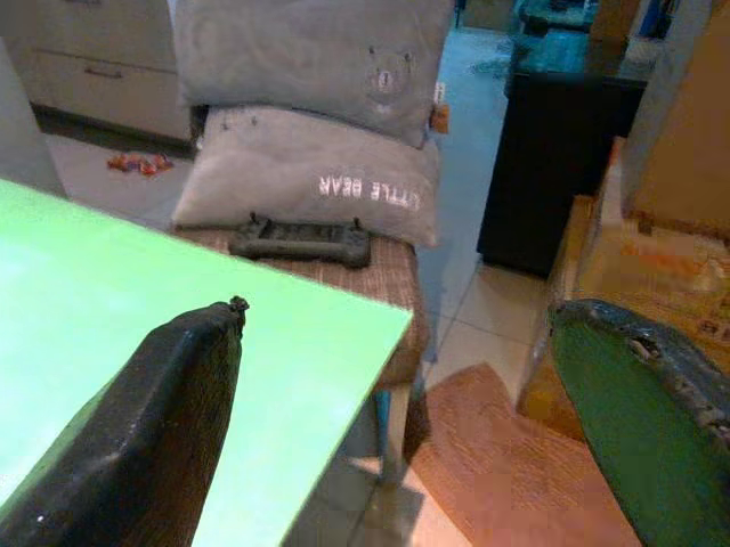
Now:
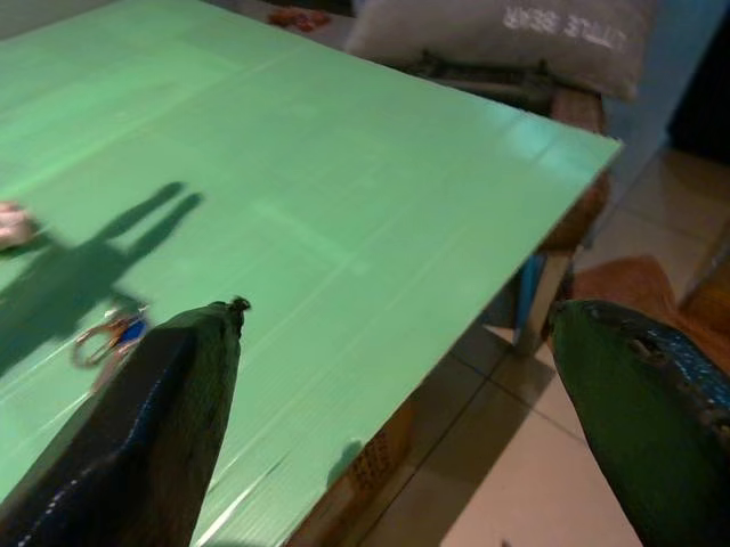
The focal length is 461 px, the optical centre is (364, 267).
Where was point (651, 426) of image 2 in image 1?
on the gripper
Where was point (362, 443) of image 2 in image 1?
out of view
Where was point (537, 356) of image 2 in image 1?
[405, 483]
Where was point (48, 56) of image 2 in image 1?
out of view
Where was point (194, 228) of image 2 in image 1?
out of view
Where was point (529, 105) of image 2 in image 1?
[351, 259]
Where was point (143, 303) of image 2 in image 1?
out of view
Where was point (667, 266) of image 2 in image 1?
[501, 370]
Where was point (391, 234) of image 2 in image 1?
hidden
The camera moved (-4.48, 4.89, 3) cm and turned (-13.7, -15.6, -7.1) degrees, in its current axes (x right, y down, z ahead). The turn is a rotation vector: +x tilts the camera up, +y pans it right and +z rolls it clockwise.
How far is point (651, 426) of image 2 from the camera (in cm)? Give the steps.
In image 1: it moves with the camera, so can't triangulate
Depth ≈ 7.0 cm
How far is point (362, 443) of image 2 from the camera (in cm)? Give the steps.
In image 1: out of view, so can't triangulate
Depth ≈ 20.2 cm
